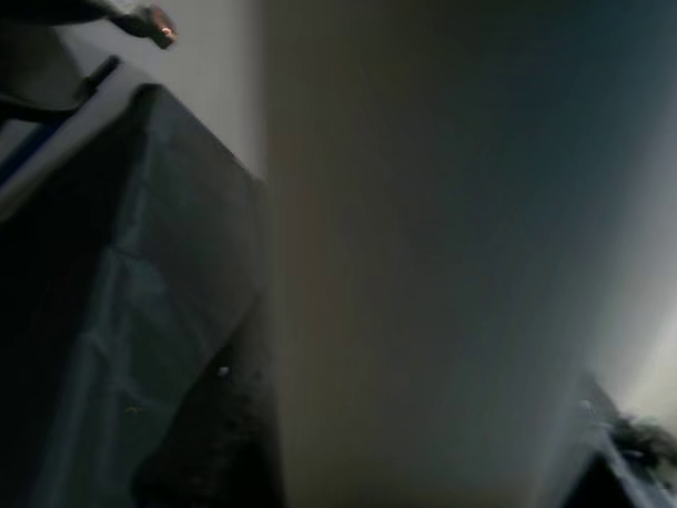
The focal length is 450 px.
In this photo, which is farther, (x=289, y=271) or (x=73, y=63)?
(x=73, y=63)

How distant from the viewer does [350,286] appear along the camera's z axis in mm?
43

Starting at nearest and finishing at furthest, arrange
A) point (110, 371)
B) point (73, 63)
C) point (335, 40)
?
point (335, 40)
point (110, 371)
point (73, 63)

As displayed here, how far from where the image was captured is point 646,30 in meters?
0.034

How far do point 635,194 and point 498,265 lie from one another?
0.013 m

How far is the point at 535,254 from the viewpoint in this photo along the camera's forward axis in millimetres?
40

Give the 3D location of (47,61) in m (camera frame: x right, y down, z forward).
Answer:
(-0.439, -0.291, 0.686)

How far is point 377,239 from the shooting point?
40mm

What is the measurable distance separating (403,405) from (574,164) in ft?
0.093

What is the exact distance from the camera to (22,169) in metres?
0.783

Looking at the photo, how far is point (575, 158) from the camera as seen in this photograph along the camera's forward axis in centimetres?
3.7

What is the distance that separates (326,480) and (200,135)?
790mm

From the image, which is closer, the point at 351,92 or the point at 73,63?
the point at 351,92

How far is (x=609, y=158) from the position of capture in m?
0.037

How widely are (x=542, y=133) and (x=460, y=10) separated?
12 millimetres

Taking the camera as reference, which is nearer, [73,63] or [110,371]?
[110,371]

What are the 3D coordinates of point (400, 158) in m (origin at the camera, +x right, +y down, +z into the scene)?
(0.005, -0.008, 0.038)

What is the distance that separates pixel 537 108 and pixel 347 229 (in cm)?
1.8

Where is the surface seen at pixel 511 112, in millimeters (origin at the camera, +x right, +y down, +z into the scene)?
(14, -11, 36)

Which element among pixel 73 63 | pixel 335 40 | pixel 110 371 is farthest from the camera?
pixel 73 63

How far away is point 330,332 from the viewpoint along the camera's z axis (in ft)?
0.147

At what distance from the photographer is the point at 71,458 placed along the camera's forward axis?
0.796 ft
